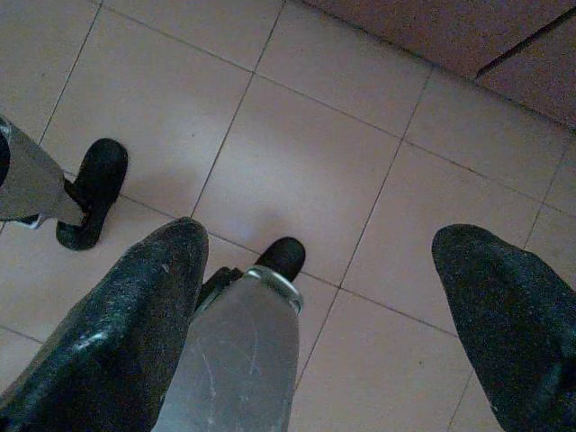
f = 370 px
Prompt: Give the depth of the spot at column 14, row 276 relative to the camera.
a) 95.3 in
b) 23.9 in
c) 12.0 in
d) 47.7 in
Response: b)

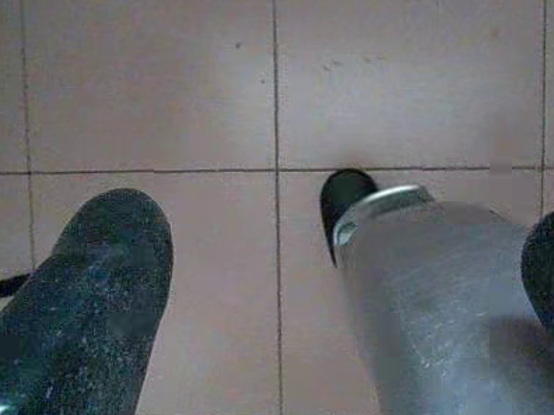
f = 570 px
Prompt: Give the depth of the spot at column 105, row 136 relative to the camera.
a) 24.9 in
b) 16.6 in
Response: a)

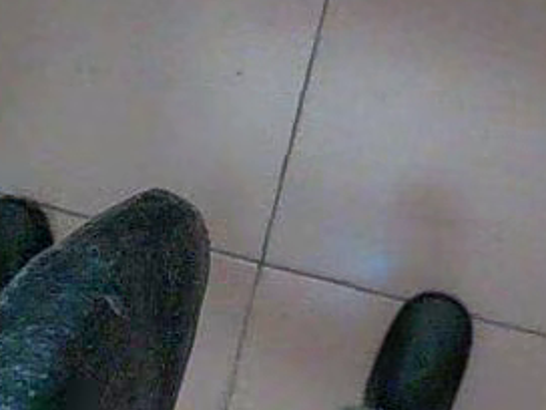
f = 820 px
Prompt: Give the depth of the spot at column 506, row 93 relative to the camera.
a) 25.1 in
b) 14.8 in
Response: a)

